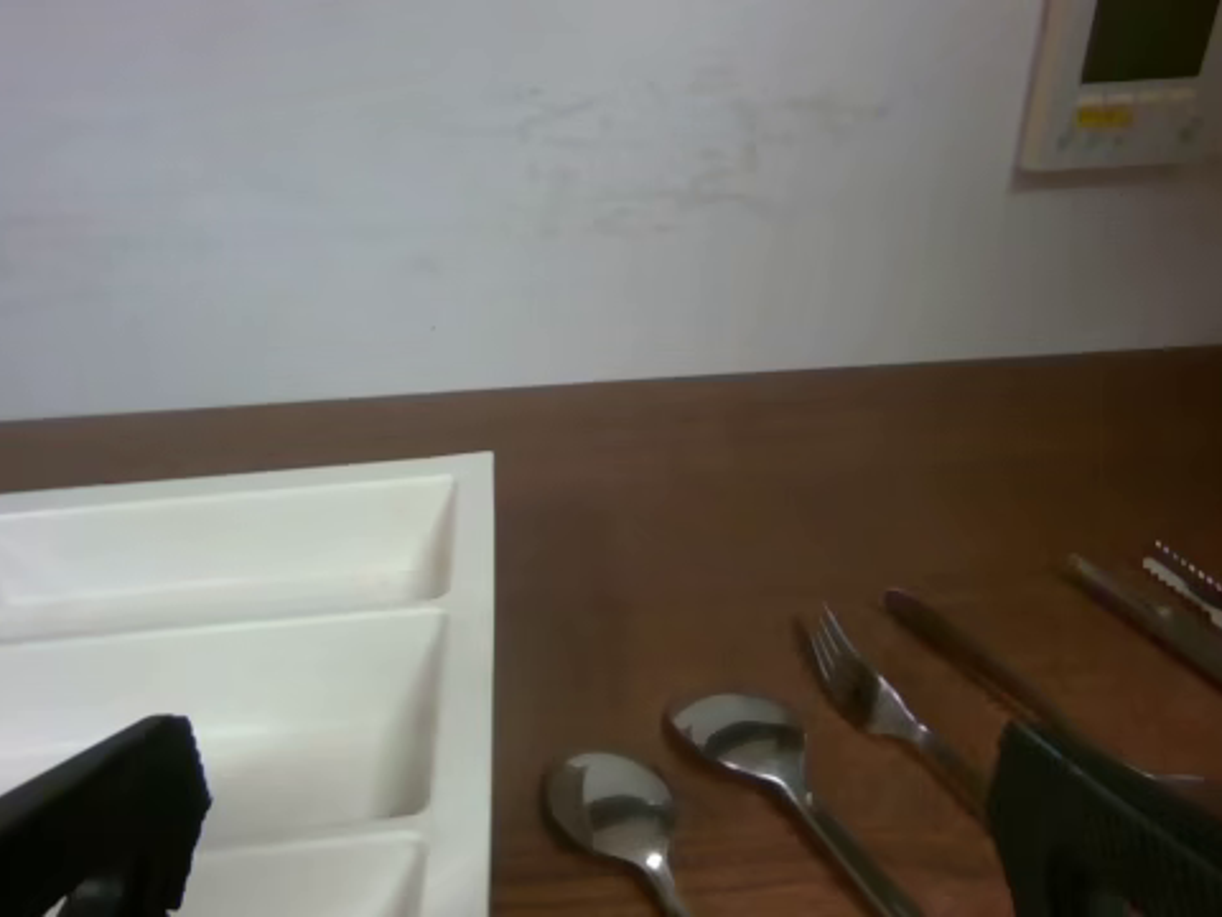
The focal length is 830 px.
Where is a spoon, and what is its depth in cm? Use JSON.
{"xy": [607, 798], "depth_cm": 29.4}
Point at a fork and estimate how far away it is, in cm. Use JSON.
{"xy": [866, 701], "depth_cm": 32.7}
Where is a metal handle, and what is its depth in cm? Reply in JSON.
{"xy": [879, 877], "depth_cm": 26.3}
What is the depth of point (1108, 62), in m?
0.522
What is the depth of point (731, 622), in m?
0.379
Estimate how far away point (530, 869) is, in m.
0.274
